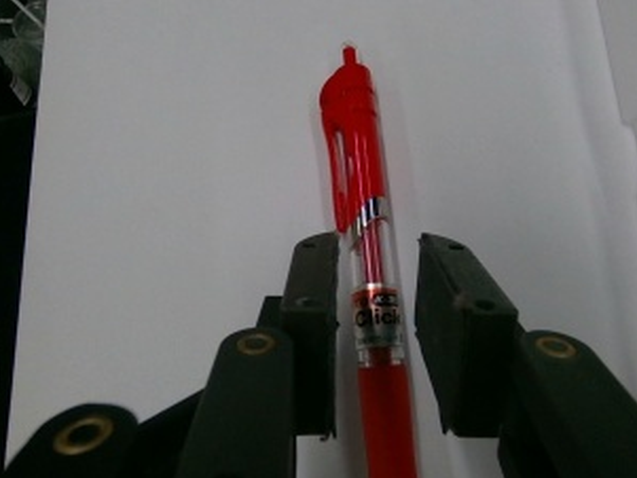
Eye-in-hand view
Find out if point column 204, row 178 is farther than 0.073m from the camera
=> Yes.
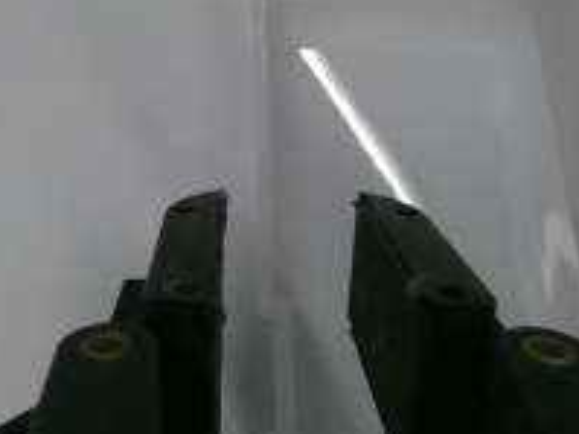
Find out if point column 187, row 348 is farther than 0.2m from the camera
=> No.
